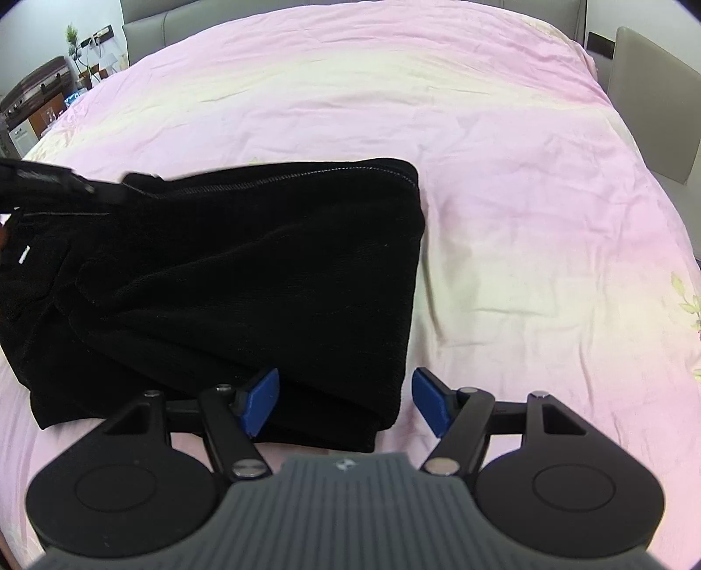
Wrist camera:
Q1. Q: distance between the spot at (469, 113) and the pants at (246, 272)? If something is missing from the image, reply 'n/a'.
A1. 38.4 centimeters

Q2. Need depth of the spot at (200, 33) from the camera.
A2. 67.0 centimeters

